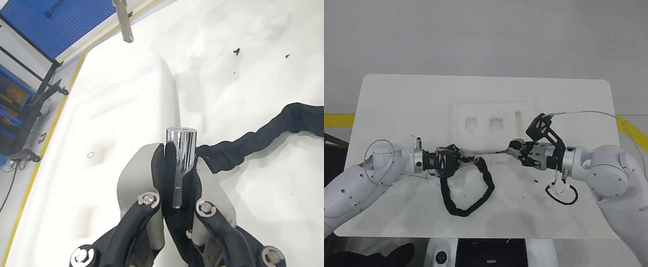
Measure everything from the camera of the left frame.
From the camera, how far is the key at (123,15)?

14.3 cm

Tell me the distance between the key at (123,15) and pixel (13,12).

379.2 cm

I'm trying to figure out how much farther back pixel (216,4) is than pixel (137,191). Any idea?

32.4 cm

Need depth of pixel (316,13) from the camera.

25.3 cm

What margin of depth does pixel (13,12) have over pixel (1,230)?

125.8 cm

